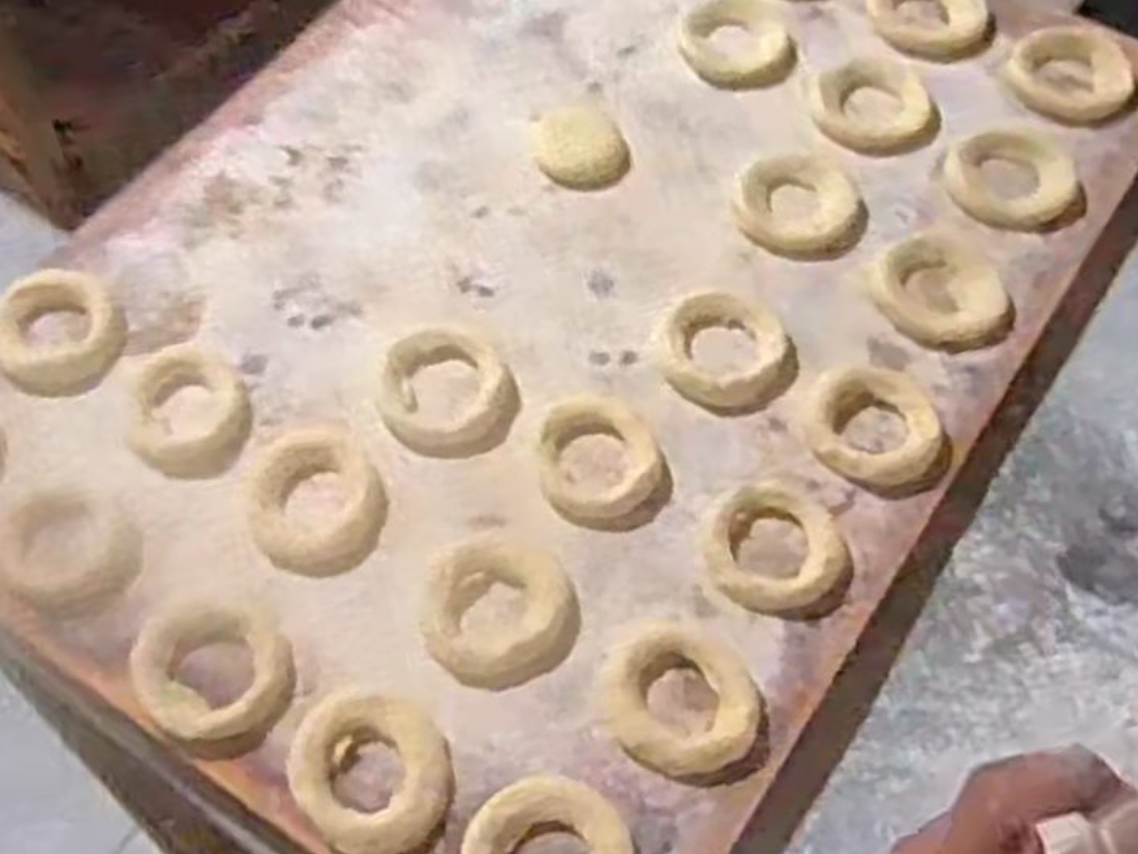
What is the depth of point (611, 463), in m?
0.546
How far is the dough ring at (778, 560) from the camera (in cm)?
53.7
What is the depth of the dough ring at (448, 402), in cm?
57.5
